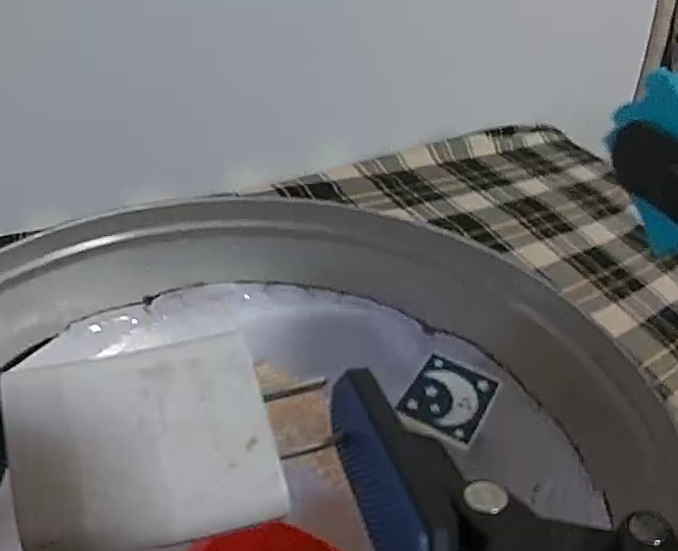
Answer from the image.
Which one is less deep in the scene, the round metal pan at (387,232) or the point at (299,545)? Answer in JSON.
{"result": "point at (299,545)"}
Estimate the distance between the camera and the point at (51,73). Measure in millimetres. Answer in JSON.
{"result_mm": 294}
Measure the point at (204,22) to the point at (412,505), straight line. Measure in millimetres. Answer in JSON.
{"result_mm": 314}
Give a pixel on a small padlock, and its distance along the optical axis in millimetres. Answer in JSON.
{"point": null, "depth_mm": null}
